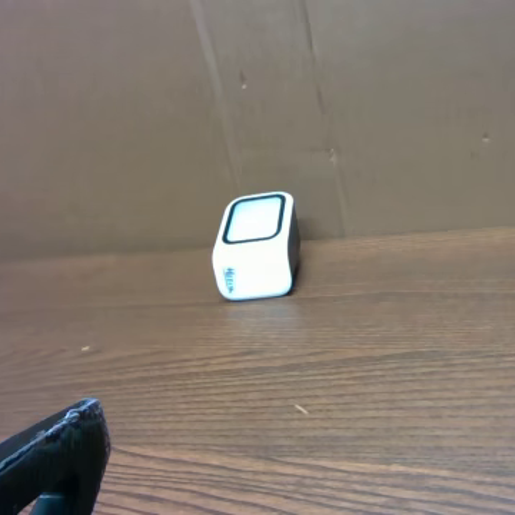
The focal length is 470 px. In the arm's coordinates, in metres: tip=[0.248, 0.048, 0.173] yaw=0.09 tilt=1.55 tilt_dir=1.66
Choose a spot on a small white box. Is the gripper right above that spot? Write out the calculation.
Small white box: at (258, 242)
Spot straight below the gripper: below the image
Gap right in the image ≈ -0.107 m
Gap up in the image ≈ 0.414 m
Image right, in the arm's axes = (cos(yaw), sin(yaw)) = (cos(0.09), sin(0.09)) = (0.996, 0.090)
Image up, in the arm's axes = (-sin(yaw), cos(yaw)) = (-0.090, 0.996)
Move = gap right × image right + gap up × image up = -0.107 × (0.996, 0.090) + 0.414 × (-0.090, 0.996) = (-0.144, 0.403) m
New position = tip + move = (0.248, 0.048) + (-0.144, 0.403) = (0.104, 0.451) m
Length of the move = √((-0.144)² + 0.403²) = 0.428 m
Lined up (within 0.02 m)? 0.428 ≥ 0.02, so no
